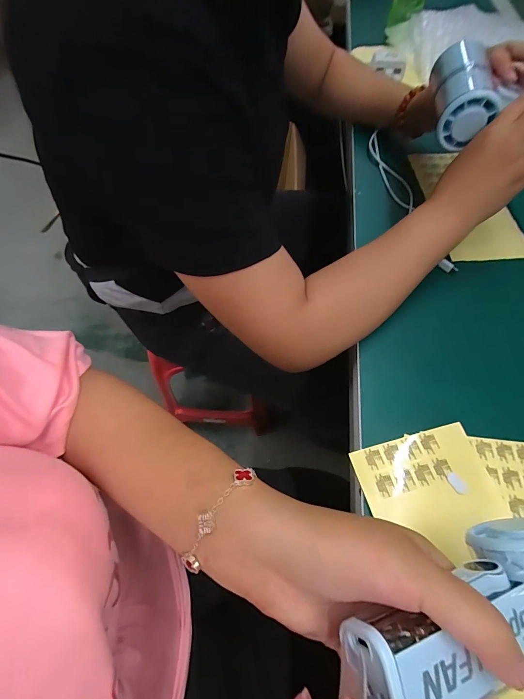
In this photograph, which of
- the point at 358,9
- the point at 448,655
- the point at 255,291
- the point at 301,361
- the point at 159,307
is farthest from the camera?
the point at 358,9

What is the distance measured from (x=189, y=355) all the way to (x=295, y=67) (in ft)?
1.610

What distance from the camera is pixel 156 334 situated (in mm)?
544

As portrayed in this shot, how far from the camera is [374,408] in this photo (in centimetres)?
32.0

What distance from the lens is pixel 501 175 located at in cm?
30.8

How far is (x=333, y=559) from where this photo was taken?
0.452 ft

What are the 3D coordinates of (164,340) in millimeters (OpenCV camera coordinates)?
(-164, -15, 551)

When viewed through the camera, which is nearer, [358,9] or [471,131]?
[471,131]

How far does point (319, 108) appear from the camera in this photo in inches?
23.33

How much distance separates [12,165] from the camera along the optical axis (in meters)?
1.747

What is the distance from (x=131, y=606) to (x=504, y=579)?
0.278m

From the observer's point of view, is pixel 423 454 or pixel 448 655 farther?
pixel 423 454

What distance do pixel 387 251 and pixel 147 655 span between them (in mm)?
417

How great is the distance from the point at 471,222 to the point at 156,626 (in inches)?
19.05

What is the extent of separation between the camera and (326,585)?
0.138 m

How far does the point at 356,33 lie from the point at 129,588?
1.369 m

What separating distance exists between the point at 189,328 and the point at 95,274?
15.9 centimetres

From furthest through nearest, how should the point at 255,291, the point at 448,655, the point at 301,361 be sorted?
the point at 301,361
the point at 255,291
the point at 448,655

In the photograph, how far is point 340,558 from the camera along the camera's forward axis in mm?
137

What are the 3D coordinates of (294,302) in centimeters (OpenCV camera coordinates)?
(2.9, -4.3, 29.7)

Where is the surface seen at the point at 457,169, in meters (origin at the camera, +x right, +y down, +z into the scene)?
(0.198, -0.181, 0.331)

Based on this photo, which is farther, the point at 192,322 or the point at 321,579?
the point at 192,322

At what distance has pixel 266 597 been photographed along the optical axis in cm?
14.6
